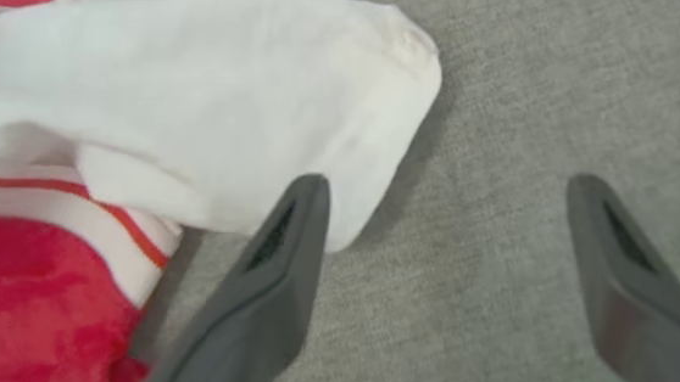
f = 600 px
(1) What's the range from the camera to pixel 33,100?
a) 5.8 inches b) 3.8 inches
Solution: a
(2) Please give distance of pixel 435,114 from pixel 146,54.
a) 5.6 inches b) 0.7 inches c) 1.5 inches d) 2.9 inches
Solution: d
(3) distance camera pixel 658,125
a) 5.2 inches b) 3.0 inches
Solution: a
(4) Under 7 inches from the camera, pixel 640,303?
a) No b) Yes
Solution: b
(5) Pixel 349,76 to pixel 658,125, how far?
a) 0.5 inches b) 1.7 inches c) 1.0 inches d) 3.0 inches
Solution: d
